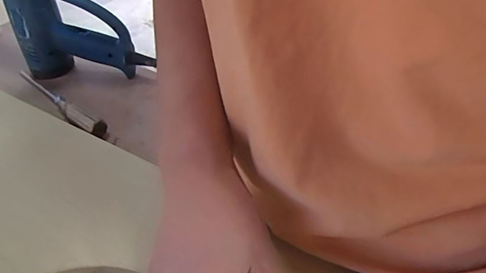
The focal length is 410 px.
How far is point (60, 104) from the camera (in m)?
0.565
